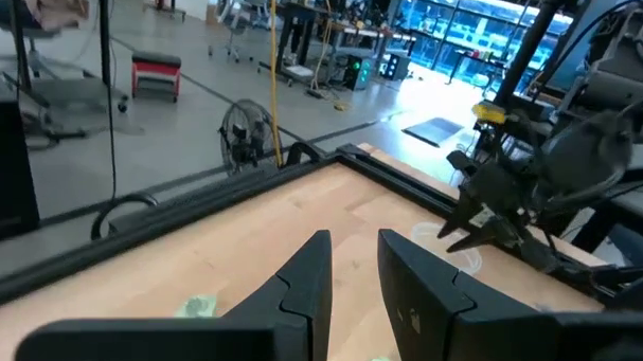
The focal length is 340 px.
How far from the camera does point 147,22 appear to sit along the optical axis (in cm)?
522.2

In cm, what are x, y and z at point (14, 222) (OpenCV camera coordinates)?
(-132.4, 18.3, 145.9)

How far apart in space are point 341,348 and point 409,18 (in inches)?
203.97

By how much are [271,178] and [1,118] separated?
1269mm

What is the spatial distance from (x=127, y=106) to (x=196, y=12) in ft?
11.904

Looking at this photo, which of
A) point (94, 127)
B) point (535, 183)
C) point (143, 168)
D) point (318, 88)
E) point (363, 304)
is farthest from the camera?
point (318, 88)

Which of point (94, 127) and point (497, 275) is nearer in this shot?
point (497, 275)

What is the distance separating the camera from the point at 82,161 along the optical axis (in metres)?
2.060

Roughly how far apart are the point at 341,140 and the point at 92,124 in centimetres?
211.0

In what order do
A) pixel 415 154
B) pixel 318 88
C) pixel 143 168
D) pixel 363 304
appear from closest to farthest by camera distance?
pixel 363 304
pixel 143 168
pixel 415 154
pixel 318 88

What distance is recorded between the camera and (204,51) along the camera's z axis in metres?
5.036

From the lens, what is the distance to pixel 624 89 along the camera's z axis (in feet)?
1.211

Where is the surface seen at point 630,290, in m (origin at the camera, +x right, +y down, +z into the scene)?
(0.424, 0.151, 0.467)

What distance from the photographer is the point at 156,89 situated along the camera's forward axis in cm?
326.6

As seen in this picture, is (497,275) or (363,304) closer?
(363,304)

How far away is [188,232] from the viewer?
0.462m

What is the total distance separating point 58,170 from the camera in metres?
1.923

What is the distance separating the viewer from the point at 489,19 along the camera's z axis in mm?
4385

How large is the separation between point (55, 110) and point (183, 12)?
405.9 cm

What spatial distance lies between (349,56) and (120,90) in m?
3.039

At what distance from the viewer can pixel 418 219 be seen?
656 mm

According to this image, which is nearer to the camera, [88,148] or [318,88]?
[88,148]

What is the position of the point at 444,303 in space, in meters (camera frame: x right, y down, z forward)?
(0.022, 0.022, 0.062)
